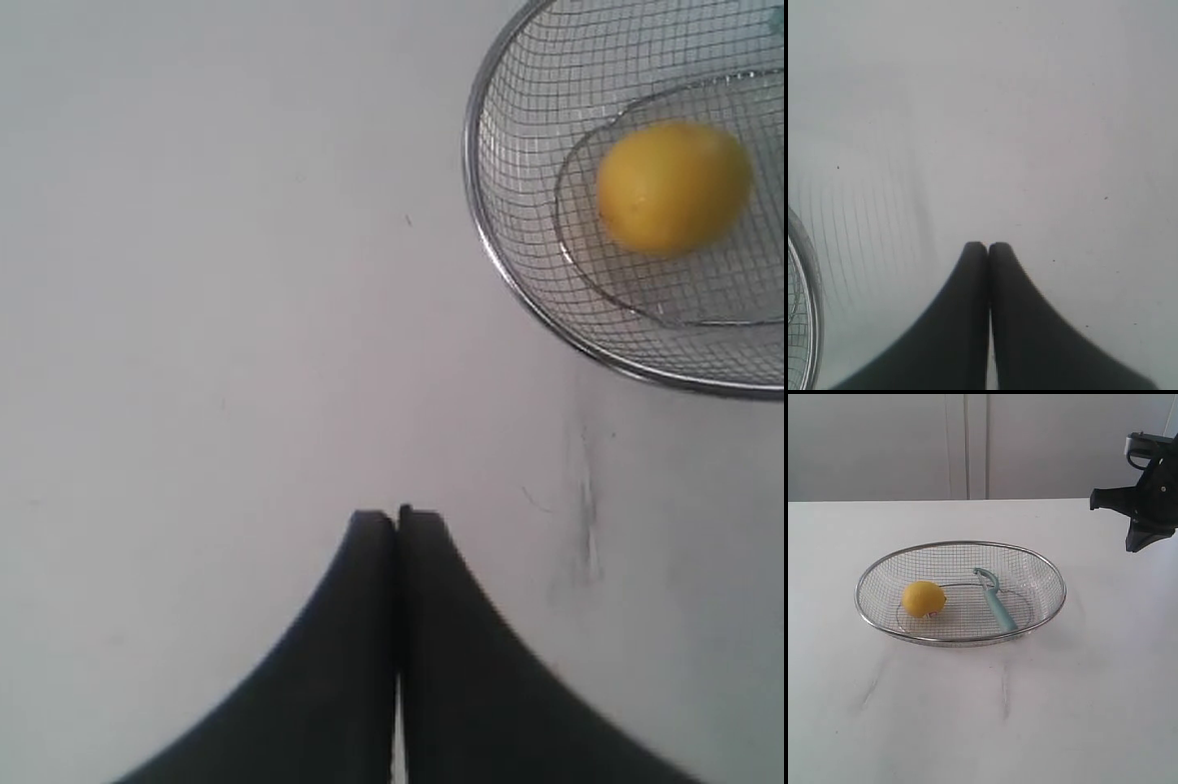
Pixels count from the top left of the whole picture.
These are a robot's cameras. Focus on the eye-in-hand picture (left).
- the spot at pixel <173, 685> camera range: 34 centimeters
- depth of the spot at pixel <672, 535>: 36 centimeters
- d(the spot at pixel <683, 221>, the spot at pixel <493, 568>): 17 centimeters
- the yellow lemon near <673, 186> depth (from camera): 32 centimeters
